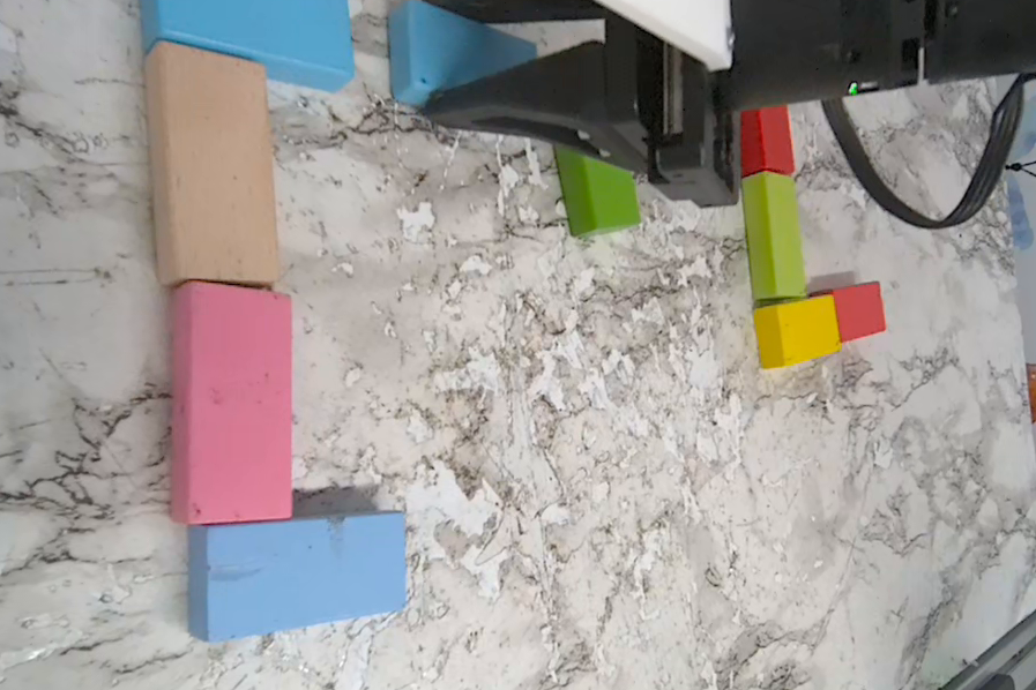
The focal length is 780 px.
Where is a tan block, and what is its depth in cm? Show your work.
Pixel: (211, 145)
Edge pixels: (204, 51), (218, 282)
Span in the image = sqrt((218 - 204)^2 + (282 - 51)^2) = 231 px
True span: about 6.1 cm
Depth = focal length * true span / span in the image = 780 * 6.1 / 231 = 20.6 cm
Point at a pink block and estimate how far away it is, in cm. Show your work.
Pixel: (226, 324)
Edge pixels: (230, 286), (232, 521)
Span in the image = sqrt((232 - 230)^2 + (521 - 286)^2) = 235 px
True span: about 5.9 cm
Depth = focal length * true span / span in the image = 780 * 5.9 / 235 = 19.6 cm
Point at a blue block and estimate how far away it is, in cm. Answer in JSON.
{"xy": [235, 1], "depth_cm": 22.1}
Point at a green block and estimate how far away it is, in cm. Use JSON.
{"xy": [766, 194], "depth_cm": 39.8}
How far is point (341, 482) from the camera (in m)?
0.247
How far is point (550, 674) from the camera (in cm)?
29.8
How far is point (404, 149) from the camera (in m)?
0.272
